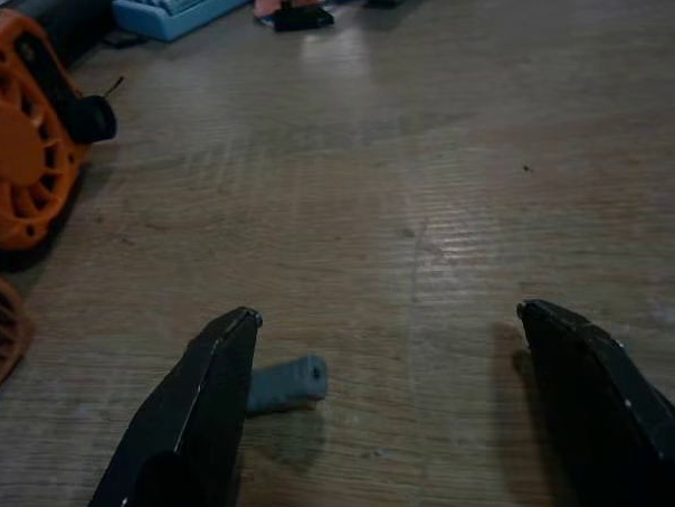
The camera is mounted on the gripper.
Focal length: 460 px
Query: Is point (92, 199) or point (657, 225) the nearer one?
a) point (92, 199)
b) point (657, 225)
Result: b) point (657, 225)
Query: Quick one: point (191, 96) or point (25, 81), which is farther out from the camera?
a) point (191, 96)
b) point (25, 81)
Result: a) point (191, 96)
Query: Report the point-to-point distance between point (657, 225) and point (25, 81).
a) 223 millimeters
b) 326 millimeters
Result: a) 223 millimeters
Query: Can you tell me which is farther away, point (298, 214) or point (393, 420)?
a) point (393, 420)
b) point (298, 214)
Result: b) point (298, 214)
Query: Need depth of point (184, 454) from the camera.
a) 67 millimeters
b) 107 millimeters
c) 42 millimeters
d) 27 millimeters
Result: a) 67 millimeters
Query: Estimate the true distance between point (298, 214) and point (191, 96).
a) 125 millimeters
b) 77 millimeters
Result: a) 125 millimeters
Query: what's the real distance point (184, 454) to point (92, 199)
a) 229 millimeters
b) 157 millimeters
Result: b) 157 millimeters
